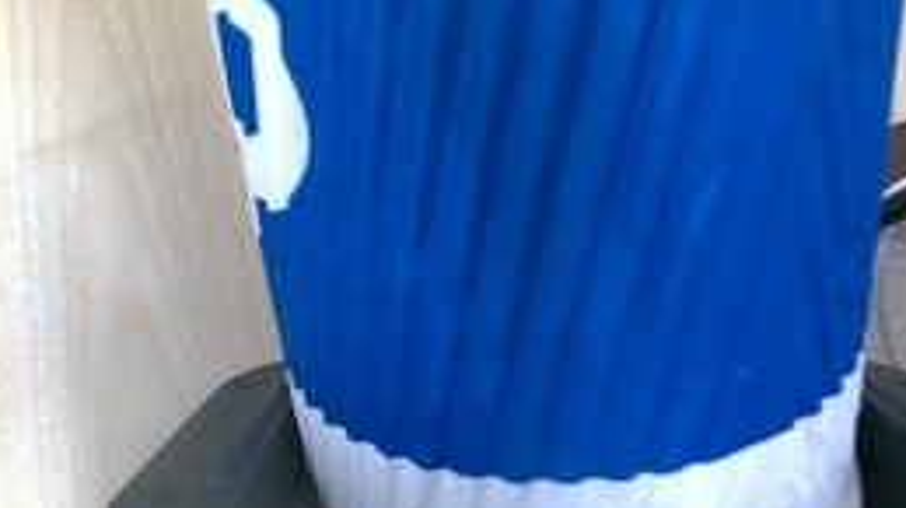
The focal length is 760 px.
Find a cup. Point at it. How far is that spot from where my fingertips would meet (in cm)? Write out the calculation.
Where the fingertips would meet: at (558, 418), depth ≈ 11.2 cm
Cup: at (571, 292), depth ≈ 5.7 cm
Ahead = object depth - fingertip depth = 5.7 - 11.2 = -5.5 cm
Right of the fingertips ≈ -0.3 cm
Down from the fingertips ≈ -1.3 cm
Total distance = √(ahead² + right² + down²) = √((-5.5)² + (-0.3)² + (-1.3)²) = 5.7 cm
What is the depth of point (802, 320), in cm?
6.3
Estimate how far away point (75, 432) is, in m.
0.185
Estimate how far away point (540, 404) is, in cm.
6.1
